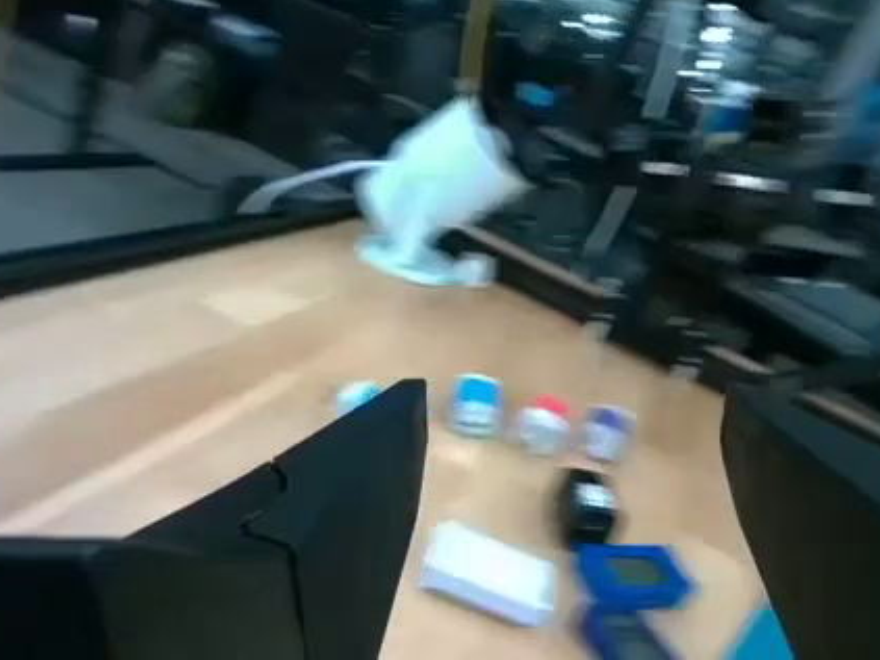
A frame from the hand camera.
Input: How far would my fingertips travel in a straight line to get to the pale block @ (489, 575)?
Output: ~254 millimeters.
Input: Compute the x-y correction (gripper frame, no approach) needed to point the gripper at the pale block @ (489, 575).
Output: 21 millimeters left; 190 millimeters down.
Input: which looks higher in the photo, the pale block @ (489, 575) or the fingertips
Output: The fingertips.
